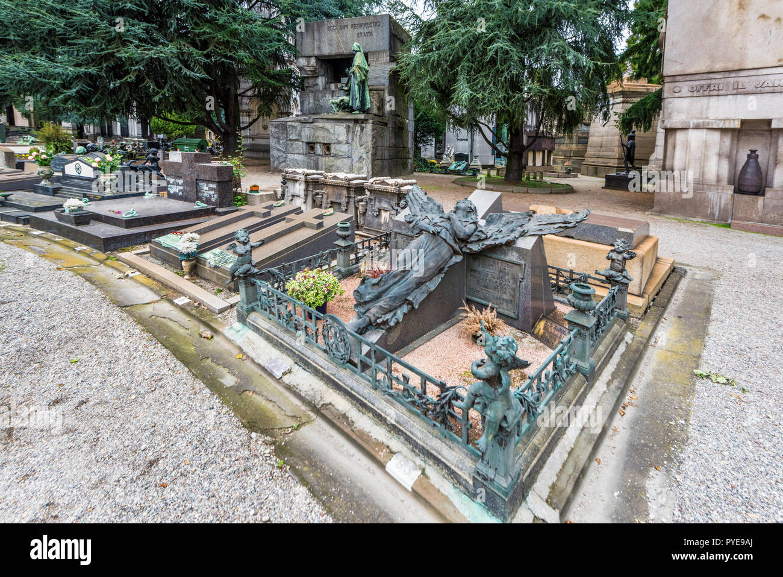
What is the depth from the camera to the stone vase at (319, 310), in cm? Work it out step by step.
Edge pixels: (306, 318), (327, 304)
True span across the line of sight ≈ 37.5 cm
Span in pixels = √((327 - 306)² + (318 - 304)²) = 25 px
Focal length ≈ 420 px
Depth = focal length × true span / span in pixels = 420 × 37.5 / 25 = 630.0 cm
